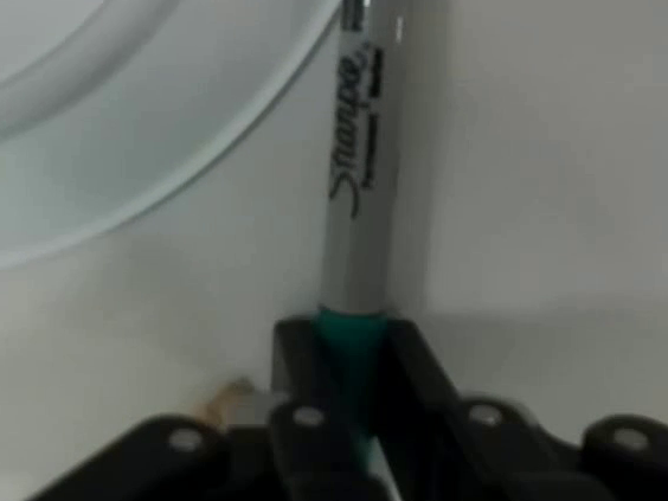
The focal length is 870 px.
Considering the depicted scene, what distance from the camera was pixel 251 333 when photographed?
0.174 metres

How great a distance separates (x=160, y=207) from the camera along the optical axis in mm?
163

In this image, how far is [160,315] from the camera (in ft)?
0.559

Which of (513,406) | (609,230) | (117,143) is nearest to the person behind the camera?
(513,406)

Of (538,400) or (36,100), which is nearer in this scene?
(36,100)

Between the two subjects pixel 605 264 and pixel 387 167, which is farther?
pixel 605 264

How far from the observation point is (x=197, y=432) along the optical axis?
0.386ft

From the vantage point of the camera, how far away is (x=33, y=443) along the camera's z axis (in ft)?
0.574

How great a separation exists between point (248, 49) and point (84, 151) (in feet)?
0.114

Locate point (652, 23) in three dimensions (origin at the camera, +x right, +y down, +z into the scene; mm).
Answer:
(55, -40, 166)

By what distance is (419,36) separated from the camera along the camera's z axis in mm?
160

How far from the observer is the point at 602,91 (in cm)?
16.9

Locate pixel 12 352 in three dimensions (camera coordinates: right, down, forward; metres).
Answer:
(-0.065, 0.021, 0.168)

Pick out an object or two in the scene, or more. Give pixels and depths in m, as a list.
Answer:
- marker (363,152): 0.156 m

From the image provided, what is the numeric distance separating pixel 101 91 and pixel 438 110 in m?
0.061

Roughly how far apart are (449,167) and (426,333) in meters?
0.034

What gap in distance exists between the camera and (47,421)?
174mm

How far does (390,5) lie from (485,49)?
0.022 m
